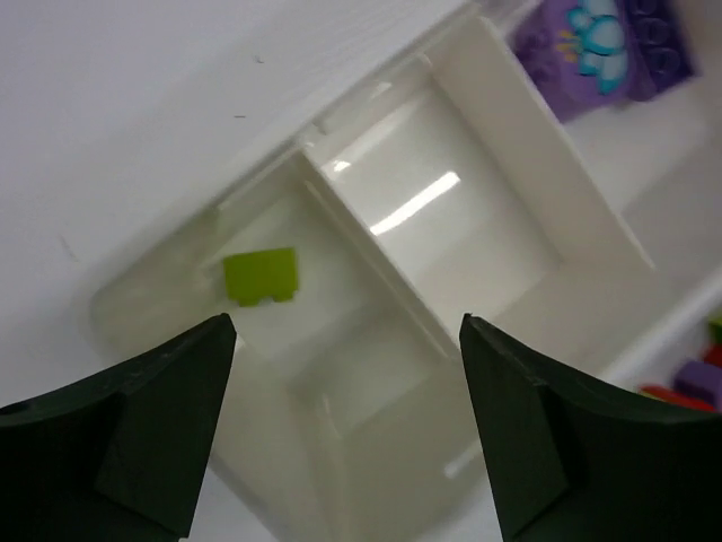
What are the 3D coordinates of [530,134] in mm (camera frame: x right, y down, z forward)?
(72, -59, 191)

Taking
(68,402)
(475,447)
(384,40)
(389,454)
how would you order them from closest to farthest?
(68,402)
(384,40)
(475,447)
(389,454)

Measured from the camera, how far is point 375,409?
237 mm

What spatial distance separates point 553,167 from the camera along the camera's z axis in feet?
0.64

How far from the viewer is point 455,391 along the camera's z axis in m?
0.21

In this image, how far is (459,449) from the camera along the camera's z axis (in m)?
0.17

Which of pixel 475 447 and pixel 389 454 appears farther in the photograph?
pixel 389 454

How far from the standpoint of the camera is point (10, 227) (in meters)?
0.21

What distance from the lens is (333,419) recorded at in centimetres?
23.4

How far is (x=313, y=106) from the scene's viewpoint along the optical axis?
0.443ft

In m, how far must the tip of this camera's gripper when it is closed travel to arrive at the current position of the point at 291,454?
0.07

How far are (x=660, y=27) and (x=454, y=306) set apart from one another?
6.91 inches

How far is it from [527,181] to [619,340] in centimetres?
9.2

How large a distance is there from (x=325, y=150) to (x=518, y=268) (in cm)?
12.1

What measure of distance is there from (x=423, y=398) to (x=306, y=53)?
0.18 metres

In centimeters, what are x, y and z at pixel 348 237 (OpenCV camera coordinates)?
(-0.9, -1.7, 22.6)

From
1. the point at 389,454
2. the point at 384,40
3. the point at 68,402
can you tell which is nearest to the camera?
the point at 68,402

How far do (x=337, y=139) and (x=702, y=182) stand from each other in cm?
21.5

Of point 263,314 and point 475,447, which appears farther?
point 263,314

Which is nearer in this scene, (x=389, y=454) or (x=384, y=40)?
(x=384, y=40)

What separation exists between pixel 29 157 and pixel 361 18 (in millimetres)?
174

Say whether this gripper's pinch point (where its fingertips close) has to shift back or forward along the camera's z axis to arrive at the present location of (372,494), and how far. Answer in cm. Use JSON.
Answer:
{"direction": "forward", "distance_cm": 3.2}

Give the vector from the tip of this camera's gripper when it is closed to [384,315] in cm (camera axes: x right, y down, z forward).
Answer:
(1.7, 0.5, 8.4)

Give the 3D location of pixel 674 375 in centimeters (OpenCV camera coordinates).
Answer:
(18.6, 6.3, 26.4)

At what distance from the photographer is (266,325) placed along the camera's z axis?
22.4 cm

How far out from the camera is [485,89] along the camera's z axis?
0.20m

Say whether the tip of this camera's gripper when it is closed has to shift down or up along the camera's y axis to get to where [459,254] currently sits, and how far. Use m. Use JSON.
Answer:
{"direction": "up", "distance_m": 0.027}
